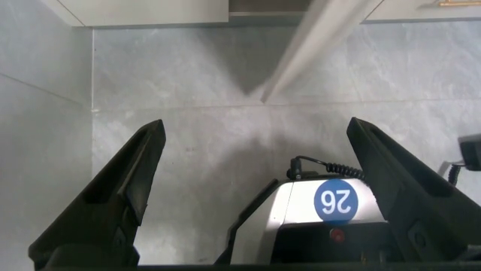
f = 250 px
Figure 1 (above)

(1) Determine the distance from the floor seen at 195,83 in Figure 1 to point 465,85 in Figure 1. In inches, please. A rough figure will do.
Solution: About 39 in, straight-line.
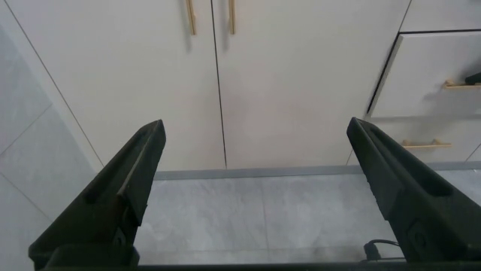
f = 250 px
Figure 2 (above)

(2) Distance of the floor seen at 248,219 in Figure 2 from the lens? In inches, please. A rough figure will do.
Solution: I'd estimate 32 in.
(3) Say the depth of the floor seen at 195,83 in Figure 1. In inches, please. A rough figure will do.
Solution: About 32 in.
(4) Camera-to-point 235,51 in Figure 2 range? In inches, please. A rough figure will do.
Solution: Close to 23 in.
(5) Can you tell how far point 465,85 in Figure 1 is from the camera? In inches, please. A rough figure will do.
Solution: Maybe 35 in.
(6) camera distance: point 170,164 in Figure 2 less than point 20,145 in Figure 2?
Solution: No.
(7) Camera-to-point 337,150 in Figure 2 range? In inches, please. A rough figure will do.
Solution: The depth is 32 in.
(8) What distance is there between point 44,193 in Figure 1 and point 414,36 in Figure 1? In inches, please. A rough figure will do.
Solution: About 49 in apart.
